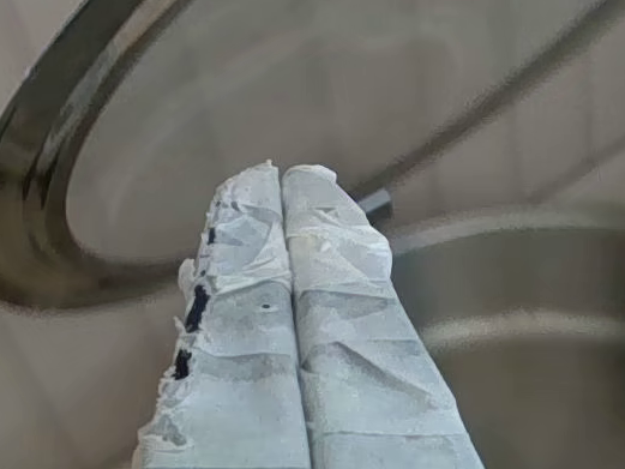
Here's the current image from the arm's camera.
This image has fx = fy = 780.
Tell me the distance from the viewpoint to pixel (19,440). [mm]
About 445 mm.
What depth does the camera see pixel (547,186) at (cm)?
It's 59.5 cm away.
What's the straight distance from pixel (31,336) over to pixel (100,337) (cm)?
Approximately 4.2 cm.
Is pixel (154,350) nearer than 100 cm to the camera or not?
yes
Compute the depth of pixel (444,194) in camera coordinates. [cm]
Close to 53.9 cm.
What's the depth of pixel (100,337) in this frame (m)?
It's roughly 0.448 m from the lens.
